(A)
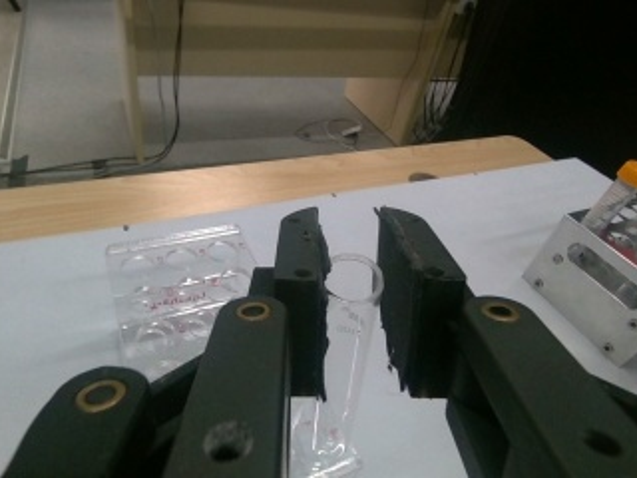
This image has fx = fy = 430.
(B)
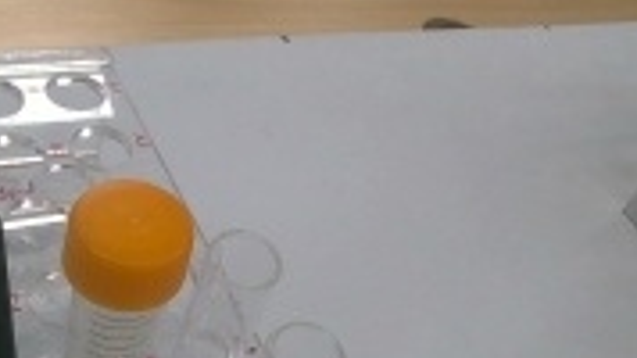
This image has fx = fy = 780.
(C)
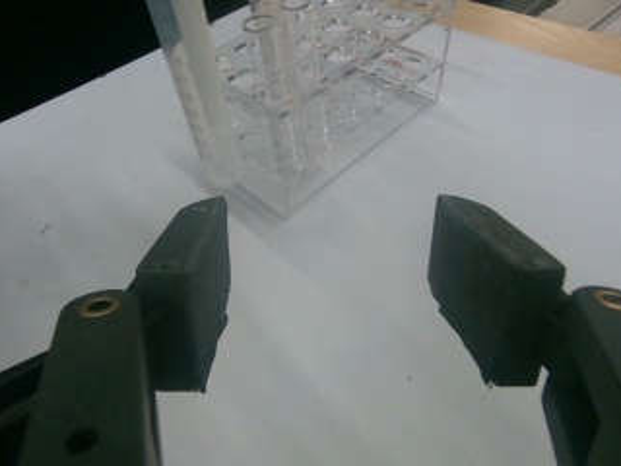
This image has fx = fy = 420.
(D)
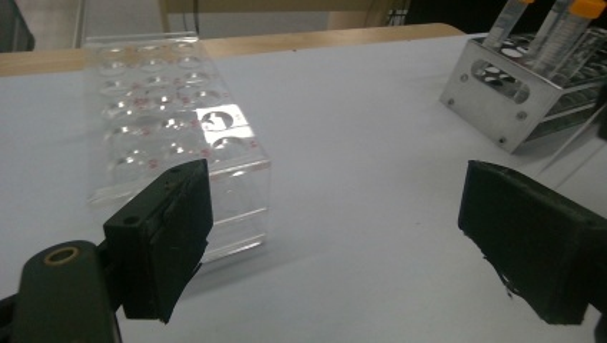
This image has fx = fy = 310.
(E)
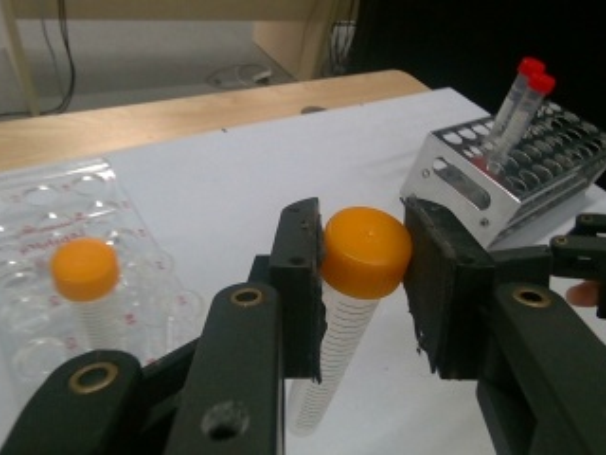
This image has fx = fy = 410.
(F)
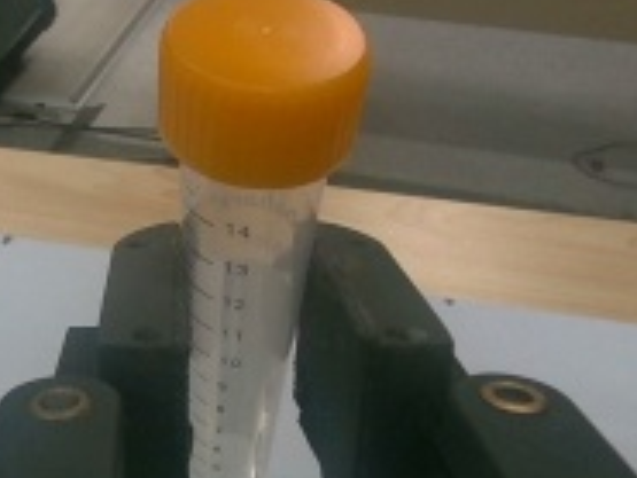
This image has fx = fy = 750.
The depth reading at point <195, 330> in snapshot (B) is 0.18 m.
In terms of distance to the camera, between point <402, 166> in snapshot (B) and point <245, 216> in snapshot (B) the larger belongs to point <402, 166> in snapshot (B).
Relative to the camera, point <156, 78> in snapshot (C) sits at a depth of 0.37 m.
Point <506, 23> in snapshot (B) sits 0.56 m from the camera.
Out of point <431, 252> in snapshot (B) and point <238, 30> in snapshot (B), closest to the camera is point <431, 252> in snapshot (B).
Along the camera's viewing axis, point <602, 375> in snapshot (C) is 0.06 m out.
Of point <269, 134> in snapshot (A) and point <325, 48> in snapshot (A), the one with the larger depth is point <269, 134> in snapshot (A).
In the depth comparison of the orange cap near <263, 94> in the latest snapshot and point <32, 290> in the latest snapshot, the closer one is the orange cap near <263, 94> in the latest snapshot.
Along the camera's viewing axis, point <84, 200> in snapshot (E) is 0.23 m out.
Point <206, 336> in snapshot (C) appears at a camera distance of 0.08 m.
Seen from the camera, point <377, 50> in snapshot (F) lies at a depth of 2.10 m.
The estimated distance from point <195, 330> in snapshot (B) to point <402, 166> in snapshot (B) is 0.21 m.
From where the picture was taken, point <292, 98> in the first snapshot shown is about 2.25 m away.
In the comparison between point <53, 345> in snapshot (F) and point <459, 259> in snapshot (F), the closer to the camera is point <53, 345> in snapshot (F).
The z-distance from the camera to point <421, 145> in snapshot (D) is 0.30 m.
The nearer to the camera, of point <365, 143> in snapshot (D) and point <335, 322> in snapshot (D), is point <335, 322> in snapshot (D).
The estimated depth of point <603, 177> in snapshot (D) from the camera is 0.29 m.
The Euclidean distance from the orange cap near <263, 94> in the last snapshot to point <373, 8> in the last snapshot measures 1.40 m.
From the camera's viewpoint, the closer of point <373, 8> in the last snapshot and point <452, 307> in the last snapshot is point <452, 307> in the last snapshot.
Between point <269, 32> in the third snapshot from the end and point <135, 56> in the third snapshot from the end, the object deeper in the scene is point <269, 32> in the third snapshot from the end.
